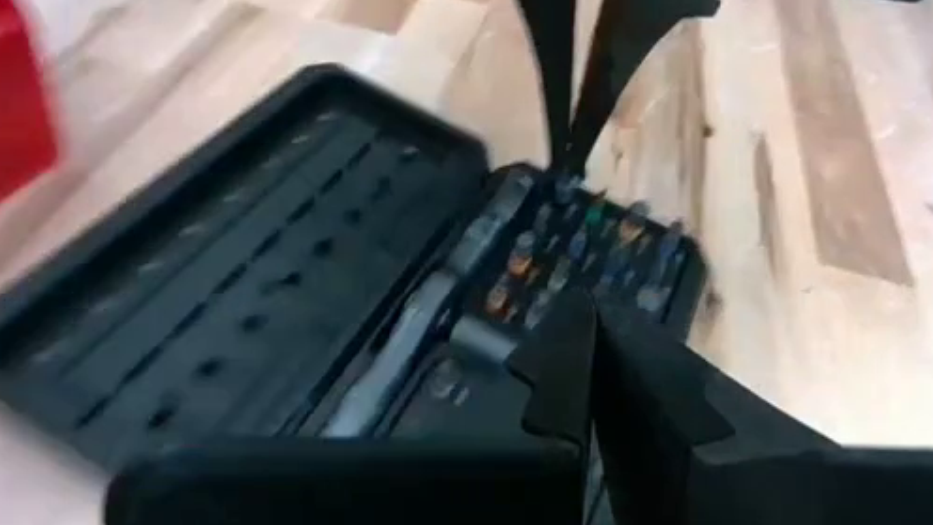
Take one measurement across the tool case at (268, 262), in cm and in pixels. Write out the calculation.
Real size ≈ 21.3 cm
Endpoints: (14, 287), (662, 224)
Apparent size = √((662 − 14)² + (287 − 224)²) = 651 px
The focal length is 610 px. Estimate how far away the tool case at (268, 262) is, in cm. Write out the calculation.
Depth = focal length × real size ÷ apparent size = 610 × 21.3 ÷ 651 = 20.0 cm
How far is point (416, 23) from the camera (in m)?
0.33
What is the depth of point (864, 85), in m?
0.37
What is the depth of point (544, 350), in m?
0.08
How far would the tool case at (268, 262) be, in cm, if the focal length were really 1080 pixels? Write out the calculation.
Depth = focal length × real size ÷ apparent size = 1080 × 21.3 ÷ 651 = 35.3 cm
